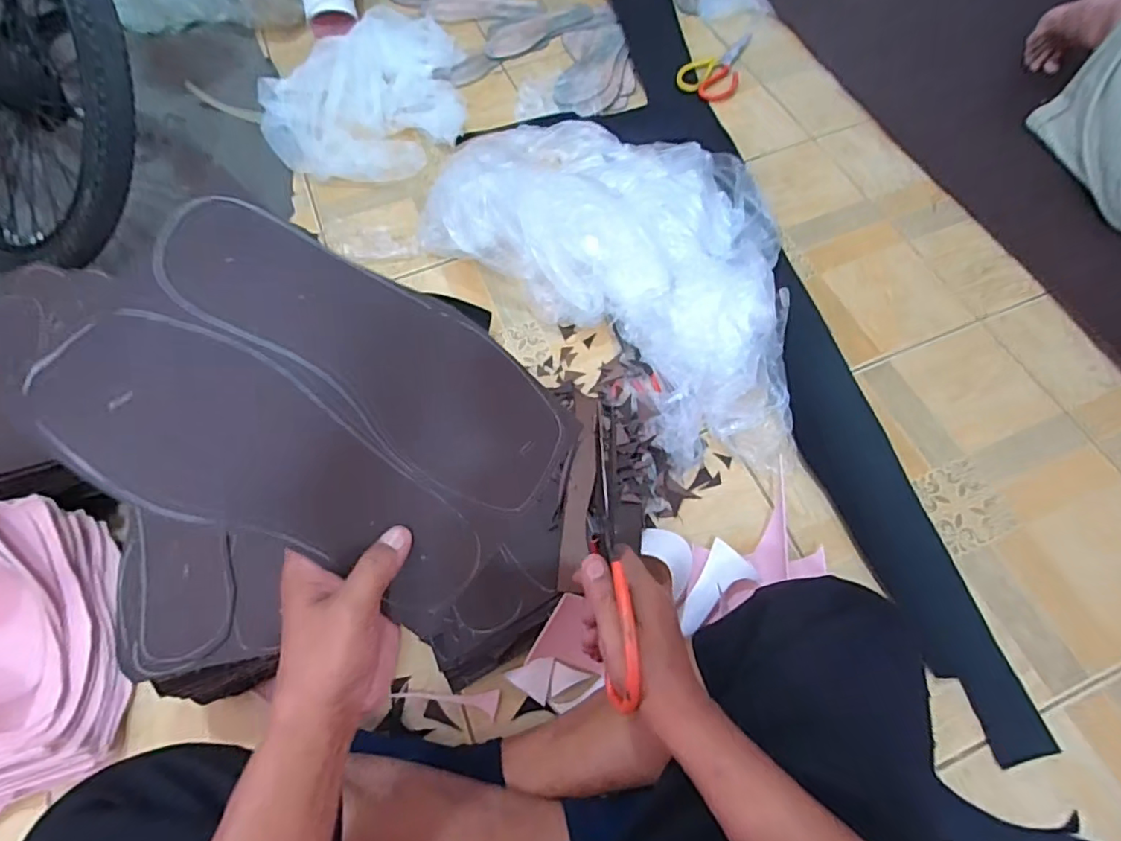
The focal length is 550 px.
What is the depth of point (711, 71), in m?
1.00
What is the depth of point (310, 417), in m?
0.33
